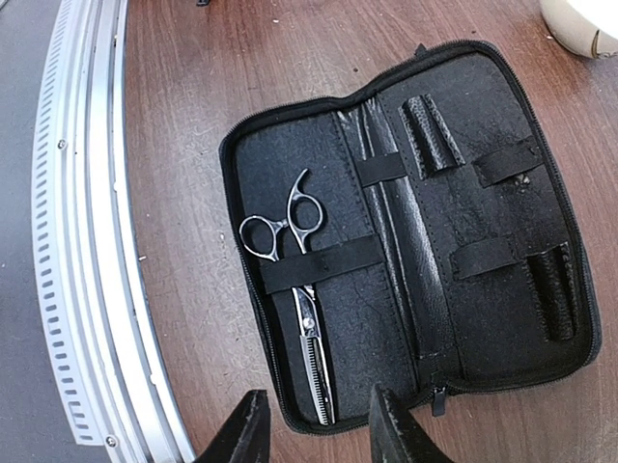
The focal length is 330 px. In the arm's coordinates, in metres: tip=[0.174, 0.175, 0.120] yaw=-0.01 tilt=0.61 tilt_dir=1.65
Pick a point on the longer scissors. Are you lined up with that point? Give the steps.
Longer scissors: at (316, 367)
Going straight down, the gripper lands at: (329, 349)
Error right in the picture ≈ -0.009 m
Error up in the picture ≈ -0.011 m
Picture right, in the arm's axes = (cos(yaw), sin(yaw)) = (cos(-0.01), sin(-0.01)) = (1.000, -0.010)
Picture up, in the arm's axes = (-sin(yaw), cos(yaw)) = (0.010, 1.000)
Move = error right × picture right + error up × picture up = -0.009 × (1.000, -0.010) + (-0.011) × (0.010, 1.000) = (-0.009, -0.011) m
Target = tip + move = (0.174, 0.175) + (-0.009, -0.011) = (0.165, 0.164) m
Distance to move = √((-0.009)² + (-0.011)²) = 0.014 m
Lined up (within 0.02 m)? 0.014 < 0.02, so yes
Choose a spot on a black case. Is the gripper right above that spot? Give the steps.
Black case: at (445, 264)
Going straight down, the gripper lands at: (329, 349)
Error right in the picture ≈ 0.073 m
Error up in the picture ≈ 0.050 m
Picture right, in the arm's axes = (cos(yaw), sin(yaw)) = (cos(-0.01), sin(-0.01)) = (1.000, -0.010)
Picture up, in the arm's axes = (-sin(yaw), cos(yaw)) = (0.010, 1.000)
Move = error right × picture right + error up × picture up = 0.073 × (1.000, -0.010) + 0.050 × (0.010, 1.000) = (0.073, 0.049) m
Target = tip + move = (0.174, 0.175) + (0.073, 0.049) = (0.247, 0.224) m
Distance to move = √(0.073² + 0.049²) = 0.088 m
Lined up (within 0.02 m)? 0.088 ≥ 0.02, so no
